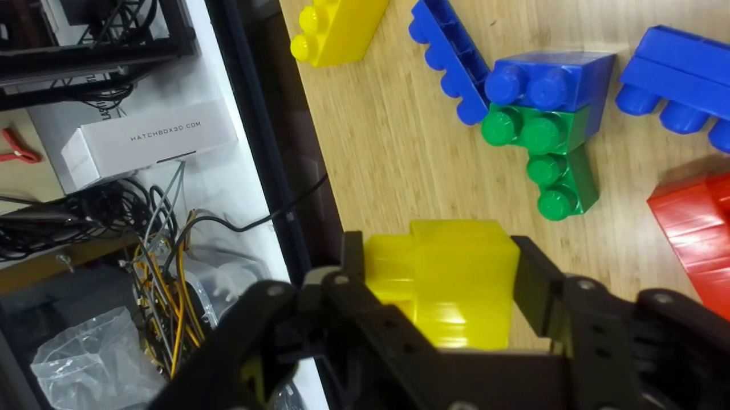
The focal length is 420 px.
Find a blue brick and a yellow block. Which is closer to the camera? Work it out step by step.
Blue brick: at (437, 29), depth ≈ 40.0 cm
Yellow block: at (439, 269), depth ≈ 15.8 cm
Compare the depths: 15.8 < 40.0
Closer: yellow block
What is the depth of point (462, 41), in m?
0.417
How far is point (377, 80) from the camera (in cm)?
51.7
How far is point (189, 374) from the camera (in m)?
0.084
